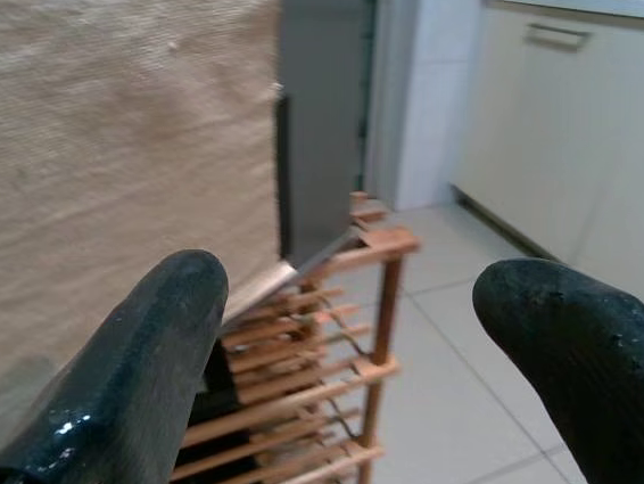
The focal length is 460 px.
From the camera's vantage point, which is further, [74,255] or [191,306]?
[74,255]

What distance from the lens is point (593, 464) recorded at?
71 mm

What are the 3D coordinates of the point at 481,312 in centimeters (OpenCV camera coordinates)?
(3.5, 1.5, 10.0)

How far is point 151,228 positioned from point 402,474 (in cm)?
70.9

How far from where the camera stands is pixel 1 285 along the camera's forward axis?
32.5 centimetres

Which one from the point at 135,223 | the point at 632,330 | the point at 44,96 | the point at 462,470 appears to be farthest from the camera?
the point at 462,470

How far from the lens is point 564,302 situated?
7.6 centimetres

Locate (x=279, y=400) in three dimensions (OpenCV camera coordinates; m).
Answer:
(-0.049, 0.182, 0.528)

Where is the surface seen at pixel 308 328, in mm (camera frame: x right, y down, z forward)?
(-19, 126, 669)

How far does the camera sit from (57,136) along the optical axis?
0.955 ft

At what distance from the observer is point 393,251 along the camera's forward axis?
0.449 m

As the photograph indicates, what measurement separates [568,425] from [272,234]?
0.325 meters

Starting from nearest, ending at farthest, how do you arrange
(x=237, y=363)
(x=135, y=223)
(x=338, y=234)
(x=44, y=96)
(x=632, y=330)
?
(x=632, y=330) < (x=44, y=96) < (x=135, y=223) < (x=338, y=234) < (x=237, y=363)

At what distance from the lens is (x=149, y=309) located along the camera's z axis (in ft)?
0.240

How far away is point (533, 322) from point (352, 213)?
1.122 feet

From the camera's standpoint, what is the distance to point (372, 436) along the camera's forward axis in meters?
0.653

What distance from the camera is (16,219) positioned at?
1.007ft

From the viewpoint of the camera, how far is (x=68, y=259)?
0.332 m

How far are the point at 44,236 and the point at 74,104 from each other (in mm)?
96

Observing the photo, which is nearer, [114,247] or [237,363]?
[114,247]

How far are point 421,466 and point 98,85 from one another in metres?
0.823

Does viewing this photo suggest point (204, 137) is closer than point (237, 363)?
Yes

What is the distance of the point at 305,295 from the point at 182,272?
56.2 cm
